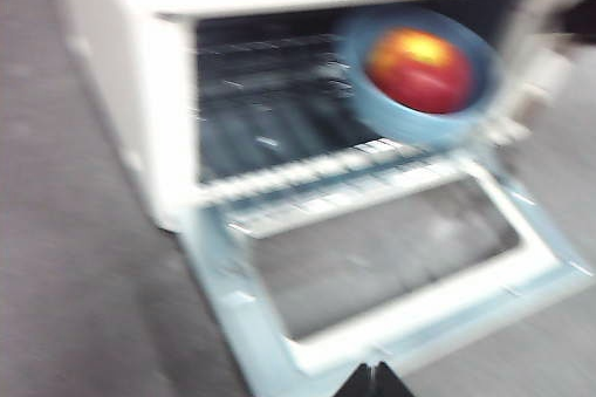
The off-center distance of the blue bowl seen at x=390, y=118 from the gripper centerline is 12 mm to the right.
In the tool frame, the apple is offset from the fingertips by 30 mm to the right, 59 mm up and 334 mm forward.
The approach-axis offset between the TCP and the blue bowl is 319 mm.
Per the wrist feed, pointing the jaws at the blue bowl needs a move up.
